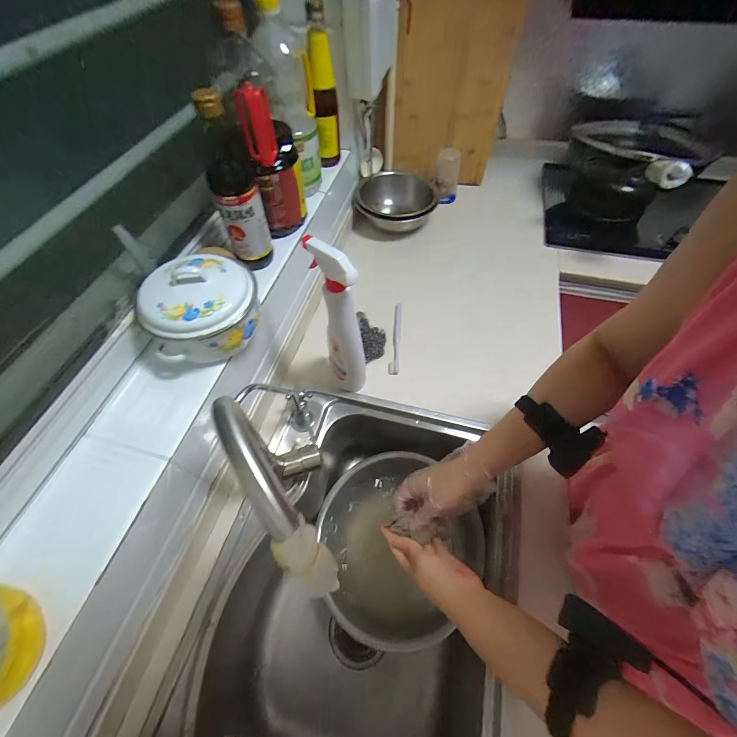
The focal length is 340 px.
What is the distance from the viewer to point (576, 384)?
44.2cm

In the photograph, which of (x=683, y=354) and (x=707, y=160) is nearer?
(x=683, y=354)

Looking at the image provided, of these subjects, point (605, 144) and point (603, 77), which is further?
point (603, 77)

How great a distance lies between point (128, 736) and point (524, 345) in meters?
1.108

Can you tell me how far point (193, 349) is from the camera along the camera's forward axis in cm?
45.0

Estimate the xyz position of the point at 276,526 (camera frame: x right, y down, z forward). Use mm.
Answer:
(-64, 110, 235)

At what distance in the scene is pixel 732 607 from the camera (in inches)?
8.27

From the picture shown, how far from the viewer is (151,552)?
46.5cm

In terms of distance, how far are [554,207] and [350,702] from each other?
55.18 inches

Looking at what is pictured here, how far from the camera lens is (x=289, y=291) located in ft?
2.298

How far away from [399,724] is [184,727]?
1.149ft

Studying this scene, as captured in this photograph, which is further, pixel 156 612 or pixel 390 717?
pixel 390 717

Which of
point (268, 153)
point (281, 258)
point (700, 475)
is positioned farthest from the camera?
point (281, 258)

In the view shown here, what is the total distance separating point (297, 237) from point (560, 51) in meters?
0.855

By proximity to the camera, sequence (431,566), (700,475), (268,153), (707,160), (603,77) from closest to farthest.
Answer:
(700,475) < (431,566) < (268,153) < (707,160) < (603,77)

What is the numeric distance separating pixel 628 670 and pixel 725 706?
0.310ft

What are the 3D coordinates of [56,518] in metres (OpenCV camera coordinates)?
(-0.359, 0.173, 0.388)

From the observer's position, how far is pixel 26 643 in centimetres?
31.9

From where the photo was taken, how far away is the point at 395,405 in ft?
2.083

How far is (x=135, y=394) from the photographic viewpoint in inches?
18.27

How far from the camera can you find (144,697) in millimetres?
410

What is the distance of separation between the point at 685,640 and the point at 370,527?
1.520ft

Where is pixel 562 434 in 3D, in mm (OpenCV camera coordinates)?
(246, 84, 426)
